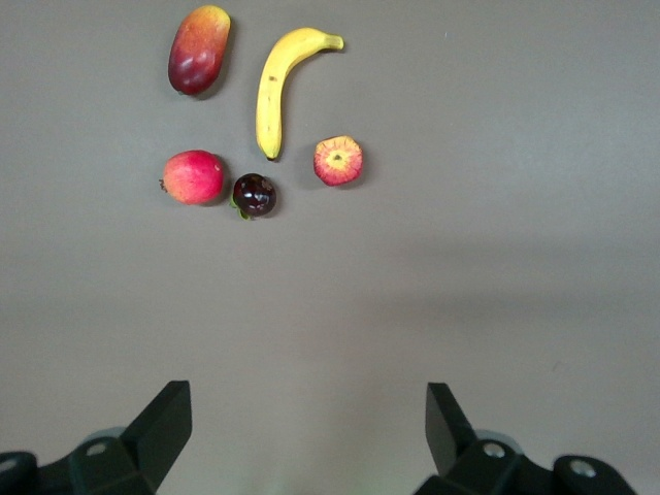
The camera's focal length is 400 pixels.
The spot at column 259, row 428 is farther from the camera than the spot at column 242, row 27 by 8.6 centimeters.
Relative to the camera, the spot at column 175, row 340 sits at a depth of 62.8 centimeters.
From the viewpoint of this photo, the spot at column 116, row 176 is 59.2 centimeters away.
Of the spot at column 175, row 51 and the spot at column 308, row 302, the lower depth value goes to the spot at column 175, row 51.
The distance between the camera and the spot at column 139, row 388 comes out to 64.1 centimeters.
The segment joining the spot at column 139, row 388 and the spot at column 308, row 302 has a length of 31.0 centimeters.
